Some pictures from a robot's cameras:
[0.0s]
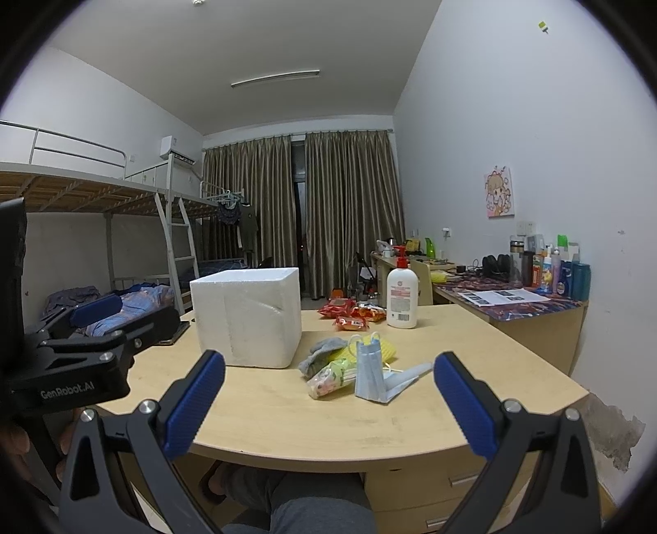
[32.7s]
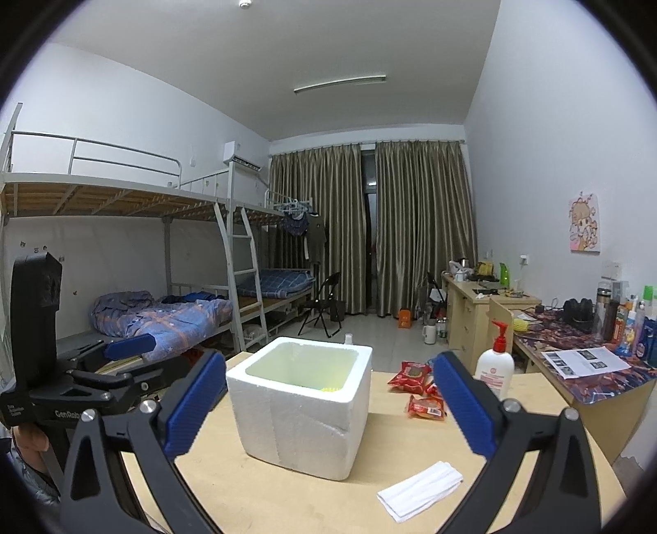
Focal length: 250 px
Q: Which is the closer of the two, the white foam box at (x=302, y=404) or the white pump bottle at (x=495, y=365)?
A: white foam box
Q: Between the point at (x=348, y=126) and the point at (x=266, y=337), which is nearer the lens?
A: point at (x=266, y=337)
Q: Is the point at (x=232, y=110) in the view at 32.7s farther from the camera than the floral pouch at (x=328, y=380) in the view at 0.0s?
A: Yes
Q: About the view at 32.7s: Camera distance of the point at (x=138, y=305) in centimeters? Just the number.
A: 165.7
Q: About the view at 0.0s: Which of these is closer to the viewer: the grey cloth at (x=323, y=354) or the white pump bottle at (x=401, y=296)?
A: grey cloth
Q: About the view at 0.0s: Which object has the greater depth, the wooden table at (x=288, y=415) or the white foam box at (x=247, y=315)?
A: white foam box
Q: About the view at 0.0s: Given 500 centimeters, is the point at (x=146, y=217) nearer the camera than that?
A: Yes
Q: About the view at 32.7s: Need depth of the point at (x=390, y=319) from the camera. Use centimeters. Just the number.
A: 360.4
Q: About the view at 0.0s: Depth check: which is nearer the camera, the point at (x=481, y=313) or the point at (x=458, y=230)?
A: point at (x=481, y=313)
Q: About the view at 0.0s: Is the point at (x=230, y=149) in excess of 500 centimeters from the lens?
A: No
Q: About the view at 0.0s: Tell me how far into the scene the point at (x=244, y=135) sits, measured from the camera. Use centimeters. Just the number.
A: 369.4
